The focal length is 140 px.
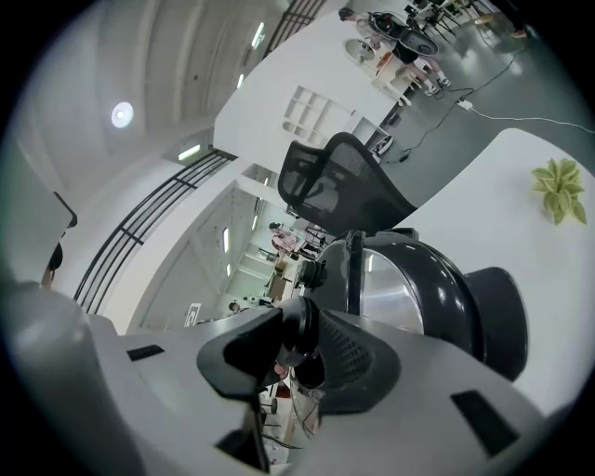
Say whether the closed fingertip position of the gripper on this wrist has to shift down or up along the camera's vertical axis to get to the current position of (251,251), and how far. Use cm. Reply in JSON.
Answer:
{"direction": "down", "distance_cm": 38.2}

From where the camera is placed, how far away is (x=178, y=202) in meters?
2.418

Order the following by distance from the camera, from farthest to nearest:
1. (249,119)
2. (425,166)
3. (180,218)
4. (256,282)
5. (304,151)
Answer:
(256,282), (249,119), (180,218), (425,166), (304,151)

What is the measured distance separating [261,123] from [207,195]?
2146mm

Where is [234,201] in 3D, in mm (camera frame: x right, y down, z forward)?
(-2007, -1179, 3893)

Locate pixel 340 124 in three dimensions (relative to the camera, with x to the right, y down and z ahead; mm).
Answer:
(829, -2494, 2448)

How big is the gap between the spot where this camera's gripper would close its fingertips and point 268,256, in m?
5.475

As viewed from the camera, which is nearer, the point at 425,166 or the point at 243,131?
the point at 425,166

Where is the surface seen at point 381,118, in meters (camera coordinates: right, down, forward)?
(1.567, -2.406, 2.026)

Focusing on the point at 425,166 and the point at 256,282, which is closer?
the point at 425,166

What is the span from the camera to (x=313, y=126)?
8.647ft

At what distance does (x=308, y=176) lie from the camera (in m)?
0.623

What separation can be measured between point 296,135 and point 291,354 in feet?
12.426

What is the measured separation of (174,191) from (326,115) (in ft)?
12.257

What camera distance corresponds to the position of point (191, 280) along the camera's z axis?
290.8 centimetres

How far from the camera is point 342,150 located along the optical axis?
0.475 metres

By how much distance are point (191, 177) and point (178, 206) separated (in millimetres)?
1286

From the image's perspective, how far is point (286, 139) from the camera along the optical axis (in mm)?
3001

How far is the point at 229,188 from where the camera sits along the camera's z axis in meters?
3.040

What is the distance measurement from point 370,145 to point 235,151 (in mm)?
3539

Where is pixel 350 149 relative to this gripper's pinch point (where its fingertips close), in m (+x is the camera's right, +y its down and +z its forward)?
(0.191, -0.397, 0.352)

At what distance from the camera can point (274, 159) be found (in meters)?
3.487

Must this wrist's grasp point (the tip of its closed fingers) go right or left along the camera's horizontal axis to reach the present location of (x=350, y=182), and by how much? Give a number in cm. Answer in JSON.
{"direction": "right", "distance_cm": 21.4}

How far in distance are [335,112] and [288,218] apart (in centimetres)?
396.9

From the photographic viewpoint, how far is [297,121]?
102.27 inches

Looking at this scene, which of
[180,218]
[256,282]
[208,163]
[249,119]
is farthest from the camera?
[256,282]

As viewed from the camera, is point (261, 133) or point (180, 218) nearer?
point (180, 218)
